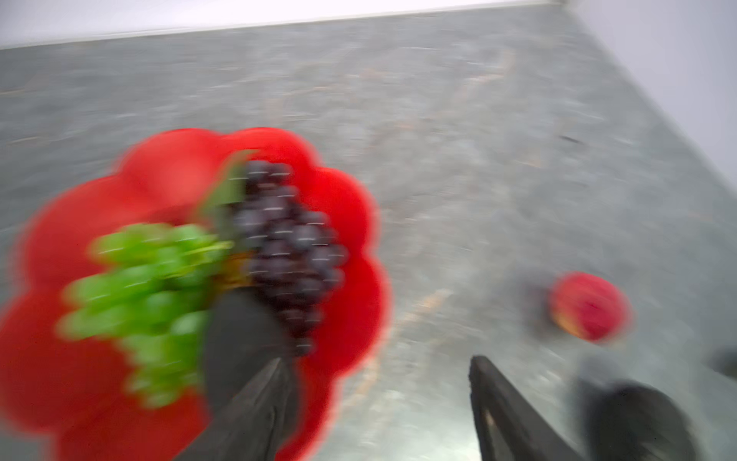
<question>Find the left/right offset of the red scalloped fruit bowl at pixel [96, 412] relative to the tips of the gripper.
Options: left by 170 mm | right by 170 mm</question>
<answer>left by 170 mm</answer>
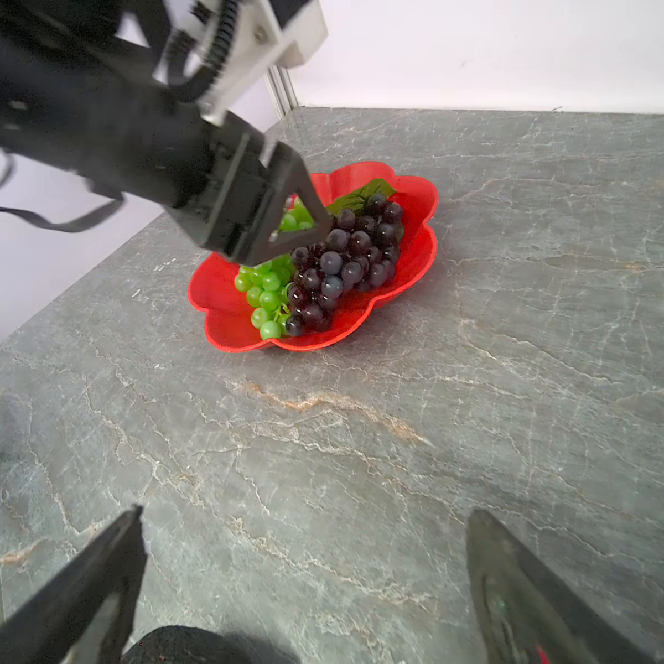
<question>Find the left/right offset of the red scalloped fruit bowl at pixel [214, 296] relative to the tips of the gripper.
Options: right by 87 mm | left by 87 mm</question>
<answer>left by 87 mm</answer>
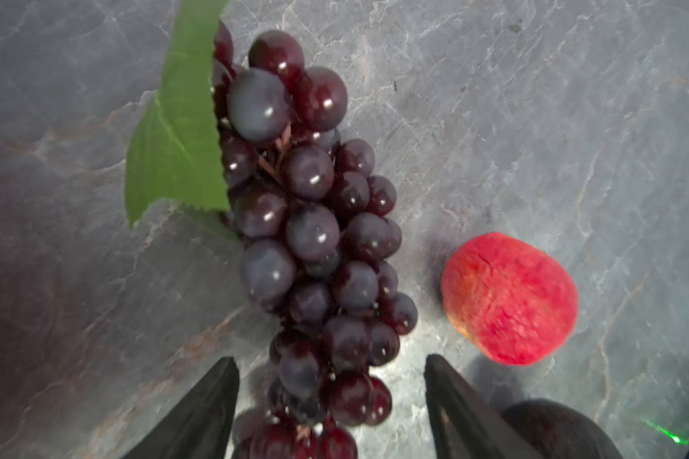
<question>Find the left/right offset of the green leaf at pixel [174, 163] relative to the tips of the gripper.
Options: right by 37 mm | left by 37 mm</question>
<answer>left by 37 mm</answer>
